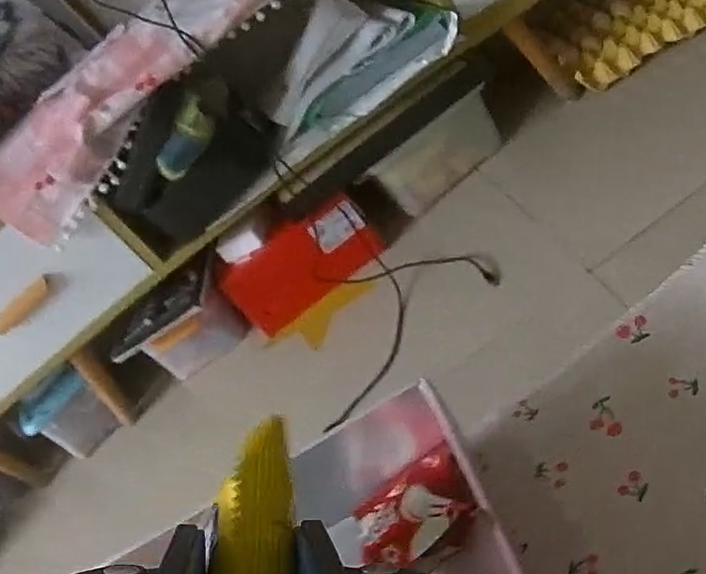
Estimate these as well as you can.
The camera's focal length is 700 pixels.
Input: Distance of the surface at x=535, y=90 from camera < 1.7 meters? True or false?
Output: True.
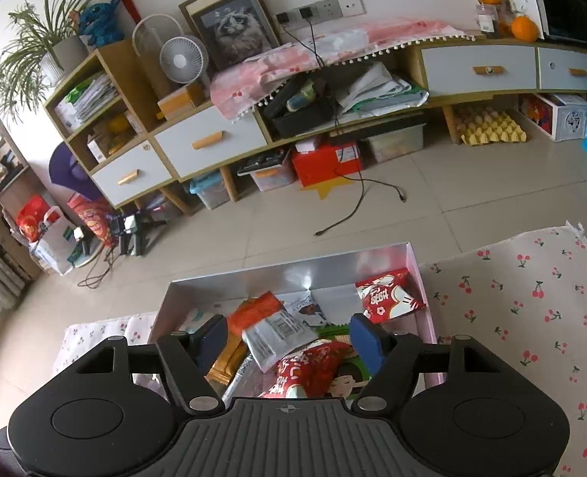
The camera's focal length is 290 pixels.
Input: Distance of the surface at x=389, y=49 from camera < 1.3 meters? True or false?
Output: True.
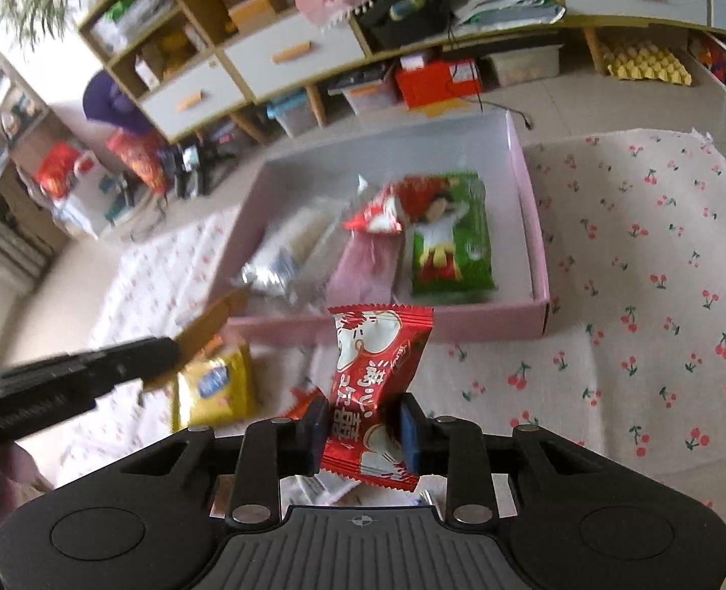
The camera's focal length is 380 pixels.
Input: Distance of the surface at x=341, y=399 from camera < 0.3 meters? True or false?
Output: True.
